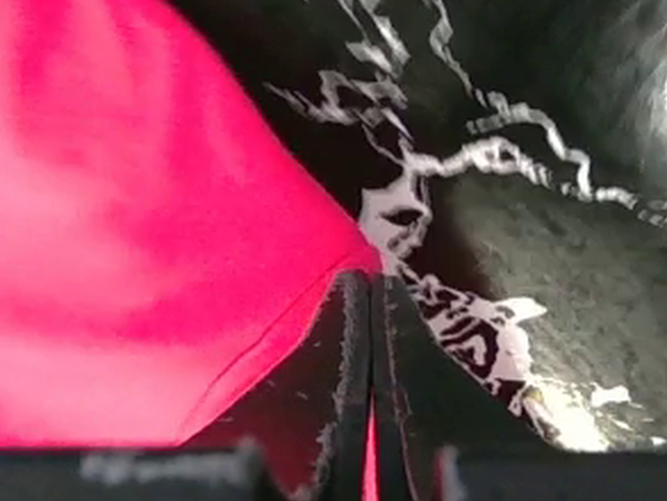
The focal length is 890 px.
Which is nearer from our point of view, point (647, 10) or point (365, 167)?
point (647, 10)

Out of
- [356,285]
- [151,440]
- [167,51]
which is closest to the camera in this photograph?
[356,285]

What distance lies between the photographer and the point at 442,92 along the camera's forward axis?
6.71 inches

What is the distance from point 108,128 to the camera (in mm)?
179

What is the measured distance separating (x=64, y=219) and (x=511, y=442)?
131mm

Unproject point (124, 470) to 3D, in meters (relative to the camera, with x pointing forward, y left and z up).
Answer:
(0.035, 0.008, -0.008)

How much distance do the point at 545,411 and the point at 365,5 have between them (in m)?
0.092

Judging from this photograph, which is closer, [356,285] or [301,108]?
[356,285]

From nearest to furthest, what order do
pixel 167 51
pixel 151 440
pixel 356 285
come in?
pixel 356 285 < pixel 167 51 < pixel 151 440

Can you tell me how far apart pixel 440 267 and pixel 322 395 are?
9.2 centimetres

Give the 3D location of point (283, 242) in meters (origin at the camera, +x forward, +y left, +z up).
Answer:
(0.181, 0.010, 0.002)

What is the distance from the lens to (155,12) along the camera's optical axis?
172 millimetres

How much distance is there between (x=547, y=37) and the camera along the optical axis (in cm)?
16.1

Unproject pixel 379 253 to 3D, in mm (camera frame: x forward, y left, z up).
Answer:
(187, -10, -1)

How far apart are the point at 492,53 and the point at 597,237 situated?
0.042 meters

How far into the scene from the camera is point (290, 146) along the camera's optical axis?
18.3 cm

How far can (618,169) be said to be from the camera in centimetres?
16.7

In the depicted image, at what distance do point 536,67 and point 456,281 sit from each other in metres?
0.047

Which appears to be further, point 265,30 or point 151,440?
point 151,440

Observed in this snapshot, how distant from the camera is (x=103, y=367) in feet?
0.654

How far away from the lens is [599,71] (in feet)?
0.528

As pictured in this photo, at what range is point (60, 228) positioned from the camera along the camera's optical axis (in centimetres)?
19.0

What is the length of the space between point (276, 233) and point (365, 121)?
29 mm
